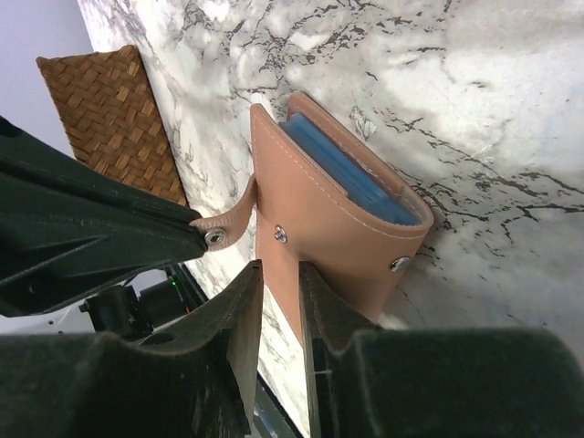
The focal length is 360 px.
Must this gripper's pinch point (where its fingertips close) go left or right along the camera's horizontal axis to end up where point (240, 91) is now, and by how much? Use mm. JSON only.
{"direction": "left", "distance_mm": 21}

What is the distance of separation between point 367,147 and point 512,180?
4.6 centimetres

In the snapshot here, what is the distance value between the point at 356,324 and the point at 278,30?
11.1 centimetres

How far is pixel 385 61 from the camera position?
0.098m

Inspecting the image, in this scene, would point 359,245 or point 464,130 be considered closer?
point 464,130

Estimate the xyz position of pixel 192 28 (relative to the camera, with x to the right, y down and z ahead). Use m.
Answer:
(-0.058, -0.110, 0.202)

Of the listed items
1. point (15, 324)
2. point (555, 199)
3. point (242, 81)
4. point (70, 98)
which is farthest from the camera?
point (15, 324)

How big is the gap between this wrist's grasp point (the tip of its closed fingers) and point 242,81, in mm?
93

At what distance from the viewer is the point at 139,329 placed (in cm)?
49.9

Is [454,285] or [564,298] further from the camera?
[454,285]

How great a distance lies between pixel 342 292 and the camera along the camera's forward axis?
13.1cm

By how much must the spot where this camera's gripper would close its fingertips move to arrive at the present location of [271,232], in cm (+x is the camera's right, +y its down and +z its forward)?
(-0.5, -1.5, 1.6)

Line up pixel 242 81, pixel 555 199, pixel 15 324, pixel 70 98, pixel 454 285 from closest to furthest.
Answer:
1. pixel 555 199
2. pixel 454 285
3. pixel 242 81
4. pixel 70 98
5. pixel 15 324

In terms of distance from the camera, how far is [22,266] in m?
0.134

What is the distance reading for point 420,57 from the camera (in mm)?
89

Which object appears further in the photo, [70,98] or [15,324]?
[15,324]

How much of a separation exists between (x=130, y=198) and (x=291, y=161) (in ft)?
0.217

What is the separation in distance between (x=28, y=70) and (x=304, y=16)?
0.645 m

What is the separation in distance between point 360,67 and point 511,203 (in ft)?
0.188

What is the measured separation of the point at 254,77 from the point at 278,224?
0.068m

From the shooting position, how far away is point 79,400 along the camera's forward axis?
0.037m

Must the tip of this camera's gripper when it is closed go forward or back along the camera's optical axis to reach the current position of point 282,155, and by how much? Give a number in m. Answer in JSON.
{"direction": "back", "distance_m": 0.024}

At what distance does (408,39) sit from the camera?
0.295ft

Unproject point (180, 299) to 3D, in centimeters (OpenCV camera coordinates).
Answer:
(-17.5, 11.9, 54.3)

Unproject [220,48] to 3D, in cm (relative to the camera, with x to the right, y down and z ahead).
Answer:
(-3.8, -8.8, 18.1)

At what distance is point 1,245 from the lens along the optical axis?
13.2 cm

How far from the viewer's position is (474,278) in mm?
98
